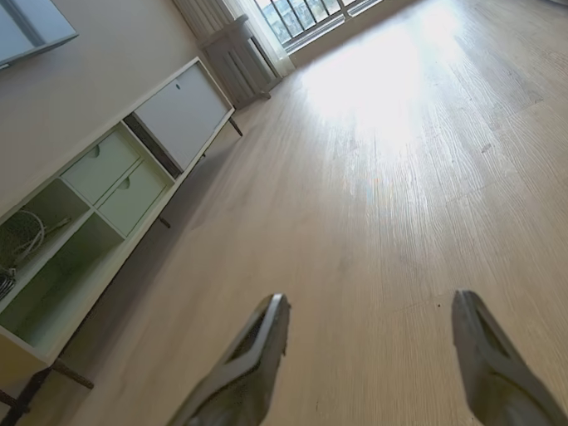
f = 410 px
What's the depth to the spot at pixel x=93, y=139? A rough figure will do.
Answer: 1.7 m
Out of the spot at pixel x=347, y=60 and the spot at pixel x=191, y=330, which is closer in?
Answer: The spot at pixel x=191, y=330
Which is the closer of the two, the spot at pixel x=420, y=174 or the spot at pixel x=424, y=16?
Answer: The spot at pixel x=420, y=174
Could you figure out which of the spot at pixel x=366, y=315 and the spot at pixel x=216, y=17 is farther away?
Answer: The spot at pixel x=216, y=17
How far from the spot at pixel x=191, y=330 is the spot at pixel x=93, y=139? A rough figure will do.
Answer: 0.9 m
